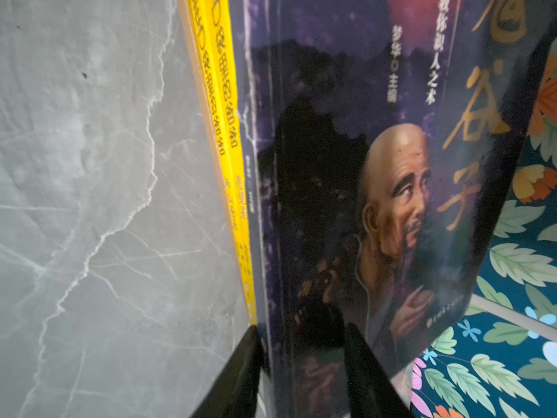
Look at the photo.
Operator: In this picture, how far from the camera is the surface at 146,153? Give it in inches. Digits only.
Robot: 5.1
Operator: In this picture, how far from the camera is the dark portrait book @ 385,181? Give it in inches. Digits only.
Robot: 3.4
Operator: Depth estimate for the surface at 257,51, please. Give it in inches. Digits only.
Robot: 2.2
Operator: Need depth of the surface at 102,60 from the camera. Give it in inches. Digits only.
Robot: 4.4
Operator: depth of the surface at 216,369
Give it in inches. Digits only.
Robot: 7.1
Operator: Compared with the surface at 136,325, is the surface at 171,17 farther from the camera? Reply YES or NO.
Robot: NO.
Operator: How far into the scene is the surface at 542,40, counting from the camera? Give it in inches. Digits only.
Robot: 4.1
